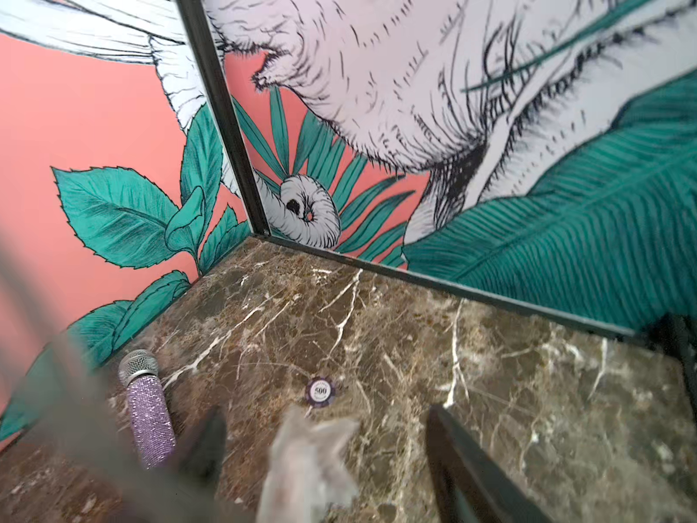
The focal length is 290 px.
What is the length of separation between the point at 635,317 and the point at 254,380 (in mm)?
540

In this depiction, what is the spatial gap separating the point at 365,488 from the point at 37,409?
50.5cm

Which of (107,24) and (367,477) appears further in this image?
(107,24)

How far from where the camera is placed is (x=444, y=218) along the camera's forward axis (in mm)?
491

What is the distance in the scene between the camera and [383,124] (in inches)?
17.59

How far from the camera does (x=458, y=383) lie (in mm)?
381

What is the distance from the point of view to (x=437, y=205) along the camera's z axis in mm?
483

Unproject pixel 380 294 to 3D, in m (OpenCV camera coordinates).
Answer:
(0.051, 0.052, 0.502)

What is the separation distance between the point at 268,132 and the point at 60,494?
22.89 inches

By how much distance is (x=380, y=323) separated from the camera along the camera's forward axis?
1.504 ft

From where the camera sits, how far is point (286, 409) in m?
0.375

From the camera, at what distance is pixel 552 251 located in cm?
44.2

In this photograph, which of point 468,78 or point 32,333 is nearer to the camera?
point 468,78

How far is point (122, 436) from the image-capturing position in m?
0.365

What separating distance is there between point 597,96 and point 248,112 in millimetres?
529

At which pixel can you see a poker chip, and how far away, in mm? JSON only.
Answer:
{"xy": [321, 392], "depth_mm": 384}

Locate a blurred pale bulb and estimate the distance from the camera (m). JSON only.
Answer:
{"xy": [308, 461], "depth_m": 0.330}

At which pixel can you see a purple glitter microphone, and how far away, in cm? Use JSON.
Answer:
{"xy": [149, 416], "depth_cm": 34.3}

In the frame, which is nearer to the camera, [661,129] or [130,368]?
[661,129]

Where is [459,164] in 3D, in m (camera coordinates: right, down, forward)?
(0.156, -0.130, 0.430)
